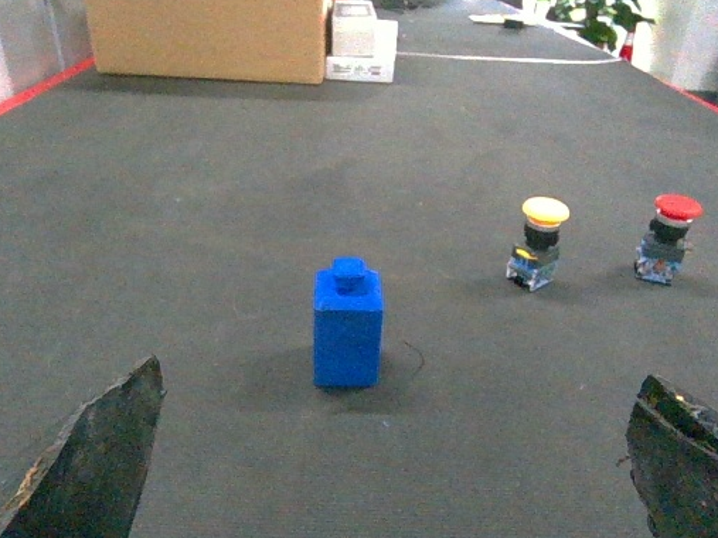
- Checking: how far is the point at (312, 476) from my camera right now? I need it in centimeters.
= 34.8
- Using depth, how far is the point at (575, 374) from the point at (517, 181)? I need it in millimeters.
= 386
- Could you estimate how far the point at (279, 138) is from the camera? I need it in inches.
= 34.1
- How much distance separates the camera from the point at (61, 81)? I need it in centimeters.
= 109.6
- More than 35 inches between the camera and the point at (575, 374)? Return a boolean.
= false
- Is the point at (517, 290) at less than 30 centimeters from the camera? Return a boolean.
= false
